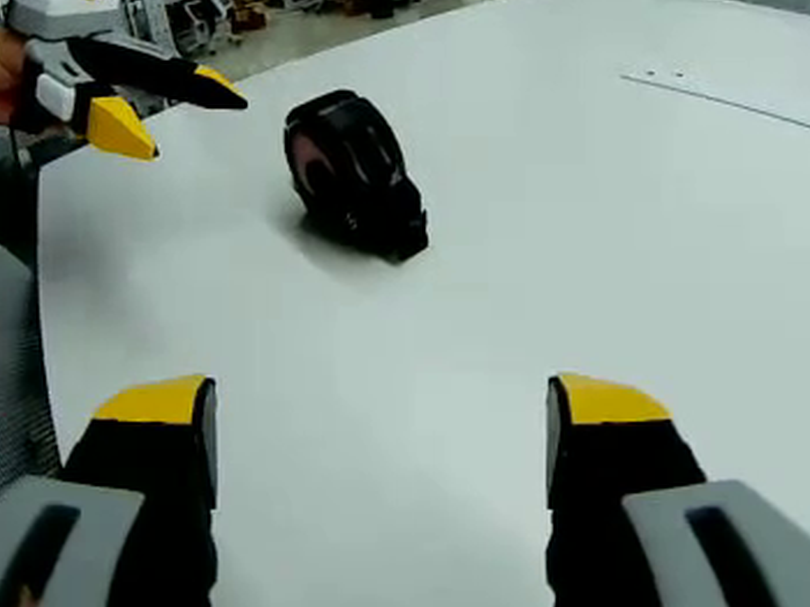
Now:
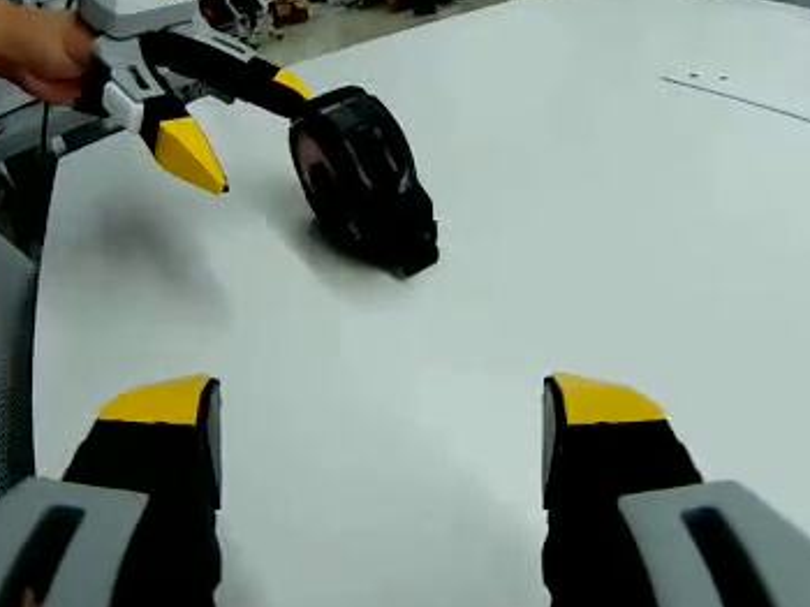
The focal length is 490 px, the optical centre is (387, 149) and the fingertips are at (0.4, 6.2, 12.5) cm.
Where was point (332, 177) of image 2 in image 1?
[330, 173]
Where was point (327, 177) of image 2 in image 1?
[325, 173]
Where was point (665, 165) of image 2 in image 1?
[633, 156]
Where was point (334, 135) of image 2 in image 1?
[332, 135]
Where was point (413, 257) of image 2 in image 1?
[406, 243]
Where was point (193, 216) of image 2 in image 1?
[188, 216]
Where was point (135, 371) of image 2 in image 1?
[133, 372]
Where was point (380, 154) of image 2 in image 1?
[375, 150]
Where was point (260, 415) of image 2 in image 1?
[258, 415]
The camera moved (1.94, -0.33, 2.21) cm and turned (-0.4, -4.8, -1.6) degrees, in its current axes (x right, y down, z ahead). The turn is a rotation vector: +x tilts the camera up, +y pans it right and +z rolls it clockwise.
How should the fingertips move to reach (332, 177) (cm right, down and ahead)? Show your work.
In image 1: (330, 173)
Lens distortion: small
Without the rotation = (330, 173) rotated by (0.4, 4.8, 1.6) degrees = (371, 168)
Shift in x = 371 - 332 = 39 px
Pixels from centre = 371 - 387 = -16 px
Depth = (focal length * move right - pixels from centre * move ahead) / shift = (490 * 1.94 - (-16) * 2.21) / 39 = (950.6 - (-35.36)) / 39 = 985.96 / 39 = 25.3 cm
Right of the camera = (x - centre x) * depth / focal length = (332 - 387) * 25.3 / 490 = -2.8 cm
Down from the camera = (y - centre y) * depth / focal length = (177 - 149) * 25.3 / 490 = 1.4 cm
Offset = (right, down, depth) - fingertips = (-2.8, 1.4, 25.3) - (0.4, 6.2, 12.5) = (-3.2, -4.8, 12.8) cm
Between the fingers? no
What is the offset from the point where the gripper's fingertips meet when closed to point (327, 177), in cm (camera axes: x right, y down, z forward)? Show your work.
In image 1: (325, 173)
Lens distortion: small
Without the rotation = (325, 173) rotated by (0.4, 4.8, 1.6) degrees = (366, 168)
Shift in x = 366 - 327 = 39 px
Pixels from centre = 366 - 387 = -21 px
Depth = (focal length * move right - pixels from centre * move ahead) / shift = (490 * 1.94 - (-21) * 2.21) / 39 = (950.6 - (-46.41)) / 39 = 997.01 / 39 = 25.6 cm
Right of the camera = (x - centre x) * depth / focal length = (327 - 387) * 25.6 / 490 = -3.1 cm
Down from the camera = (y - centre y) * depth / focal length = (177 - 149) * 25.6 / 490 = 1.5 cm
Offset = (right, down, depth) - fingertips = (-3.1, 1.5, 25.6) - (0.4, 6.2, 12.5) = (-3.5, -4.7, 13.1) cm
Between the fingers? no
